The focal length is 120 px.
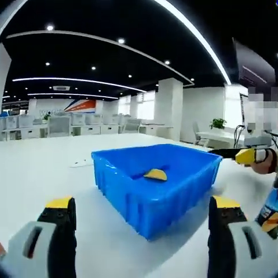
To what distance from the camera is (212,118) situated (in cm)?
409.2

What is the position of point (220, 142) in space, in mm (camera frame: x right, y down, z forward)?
(1859, 80, 2345)

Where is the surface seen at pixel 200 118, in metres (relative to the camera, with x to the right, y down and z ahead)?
(2.469, -0.819, 4.463)

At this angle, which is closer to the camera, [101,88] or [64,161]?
[64,161]

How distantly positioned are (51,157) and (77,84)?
19.933 ft

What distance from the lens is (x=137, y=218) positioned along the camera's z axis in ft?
0.379

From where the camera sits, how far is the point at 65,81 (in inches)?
175.59

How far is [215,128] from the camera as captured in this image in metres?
2.354

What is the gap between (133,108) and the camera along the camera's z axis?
6272mm

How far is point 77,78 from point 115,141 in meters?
4.937

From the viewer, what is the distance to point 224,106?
369.6 centimetres

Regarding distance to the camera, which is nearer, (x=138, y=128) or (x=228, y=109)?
(x=138, y=128)

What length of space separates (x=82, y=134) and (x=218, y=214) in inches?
91.77

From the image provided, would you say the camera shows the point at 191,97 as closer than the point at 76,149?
No

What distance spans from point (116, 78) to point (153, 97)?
6.503 feet

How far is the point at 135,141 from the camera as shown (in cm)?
78.1

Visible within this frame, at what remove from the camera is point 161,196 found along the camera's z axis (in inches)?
3.83
